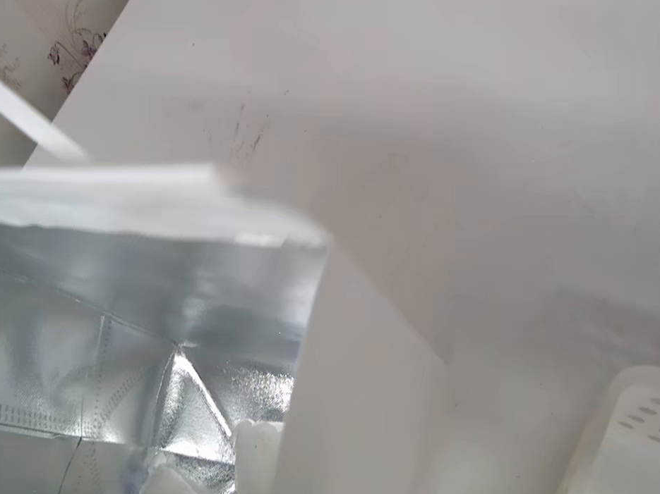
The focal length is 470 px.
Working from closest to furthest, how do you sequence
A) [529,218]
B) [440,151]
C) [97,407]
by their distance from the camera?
[97,407] < [529,218] < [440,151]

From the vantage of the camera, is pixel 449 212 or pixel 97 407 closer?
pixel 97 407

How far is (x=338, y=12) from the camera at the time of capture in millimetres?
547

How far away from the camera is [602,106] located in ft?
1.41

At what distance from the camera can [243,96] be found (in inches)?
20.62

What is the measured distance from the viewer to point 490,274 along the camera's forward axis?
15.12 inches

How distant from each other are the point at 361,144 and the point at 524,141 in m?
0.14

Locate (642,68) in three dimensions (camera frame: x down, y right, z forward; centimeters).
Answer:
(-13.1, 24.5, 43.8)

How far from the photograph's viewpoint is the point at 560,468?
1.038ft

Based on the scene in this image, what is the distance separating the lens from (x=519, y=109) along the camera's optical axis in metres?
0.44

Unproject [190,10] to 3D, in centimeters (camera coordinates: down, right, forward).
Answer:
(-27.9, -18.0, 60.9)

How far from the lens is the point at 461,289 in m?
0.38

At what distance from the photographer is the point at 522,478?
31.7 centimetres

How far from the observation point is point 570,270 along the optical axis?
14.74 inches

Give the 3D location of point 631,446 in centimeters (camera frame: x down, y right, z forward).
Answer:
(11.6, 18.2, 31.5)

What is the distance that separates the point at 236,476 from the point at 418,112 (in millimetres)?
335

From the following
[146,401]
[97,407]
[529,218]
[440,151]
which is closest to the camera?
[97,407]

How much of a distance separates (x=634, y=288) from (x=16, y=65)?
2.251ft

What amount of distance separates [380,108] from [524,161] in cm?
13.6

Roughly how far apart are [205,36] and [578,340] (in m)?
0.50

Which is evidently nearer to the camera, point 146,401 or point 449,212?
point 146,401

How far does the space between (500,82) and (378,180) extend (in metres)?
0.13
